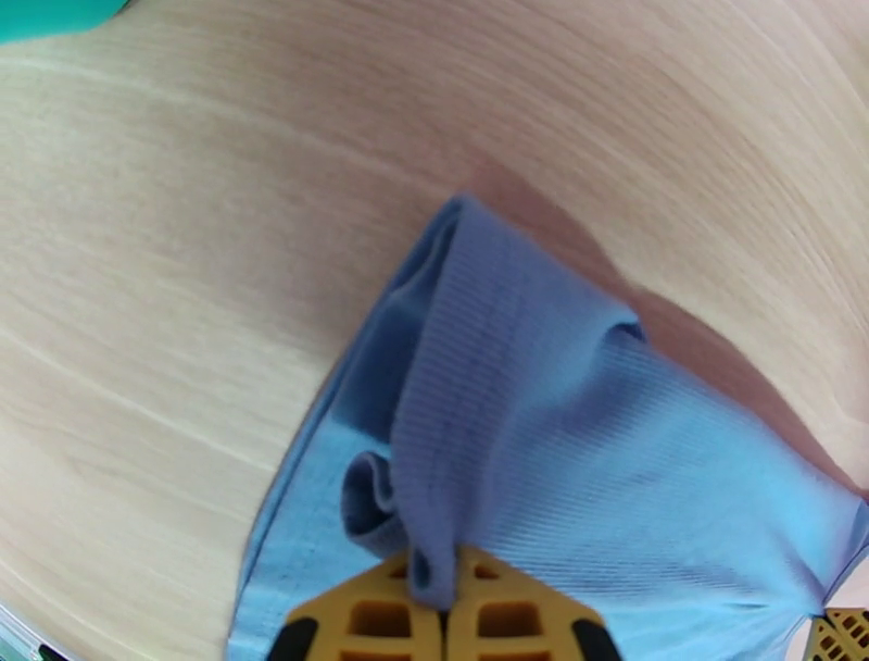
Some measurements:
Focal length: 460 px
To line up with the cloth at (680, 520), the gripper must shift right.
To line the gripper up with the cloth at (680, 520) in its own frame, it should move 3.5 inches right and 1.6 inches down.
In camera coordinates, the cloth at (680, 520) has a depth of 5.6 inches.
